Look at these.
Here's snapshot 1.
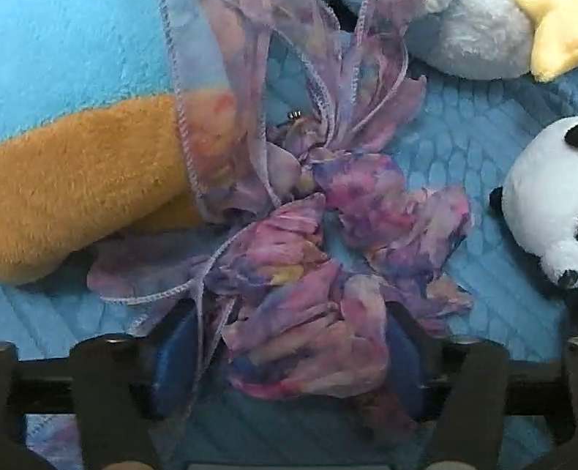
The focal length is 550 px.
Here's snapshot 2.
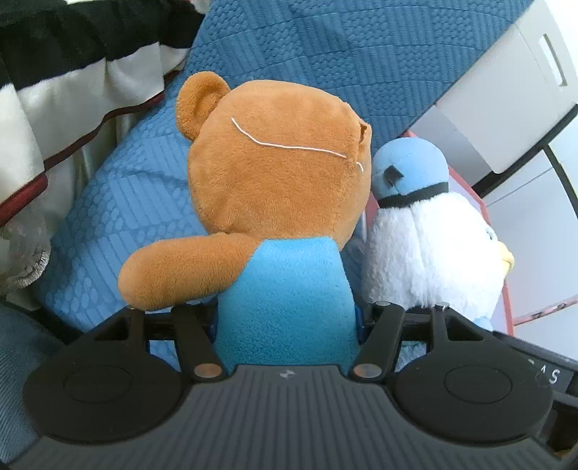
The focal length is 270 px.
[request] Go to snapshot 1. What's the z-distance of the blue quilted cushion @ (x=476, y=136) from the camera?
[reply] approximately 0.244 metres
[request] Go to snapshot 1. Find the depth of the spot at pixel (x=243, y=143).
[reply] approximately 0.149 metres
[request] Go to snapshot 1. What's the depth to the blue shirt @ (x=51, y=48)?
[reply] approximately 0.115 metres
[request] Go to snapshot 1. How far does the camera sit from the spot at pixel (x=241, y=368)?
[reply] approximately 0.150 metres
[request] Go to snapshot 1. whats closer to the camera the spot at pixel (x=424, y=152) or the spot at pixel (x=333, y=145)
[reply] the spot at pixel (x=333, y=145)
